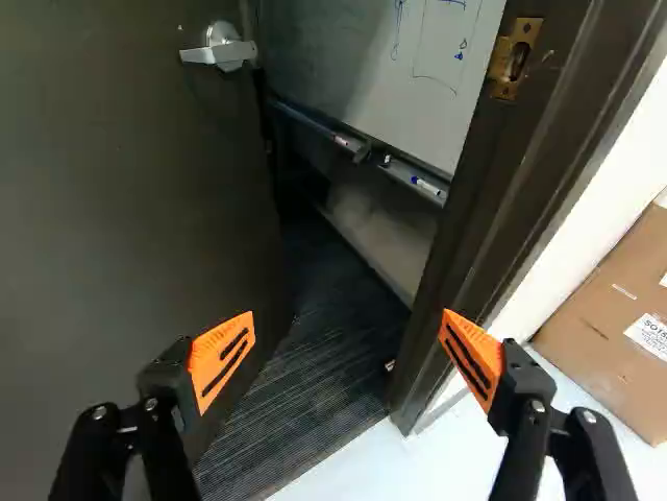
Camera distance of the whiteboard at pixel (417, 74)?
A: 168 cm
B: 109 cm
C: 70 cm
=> C
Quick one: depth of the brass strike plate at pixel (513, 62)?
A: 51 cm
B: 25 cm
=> B
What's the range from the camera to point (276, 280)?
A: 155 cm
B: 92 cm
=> B
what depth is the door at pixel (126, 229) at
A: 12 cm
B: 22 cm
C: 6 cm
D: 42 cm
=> D
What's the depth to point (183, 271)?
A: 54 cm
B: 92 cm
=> A
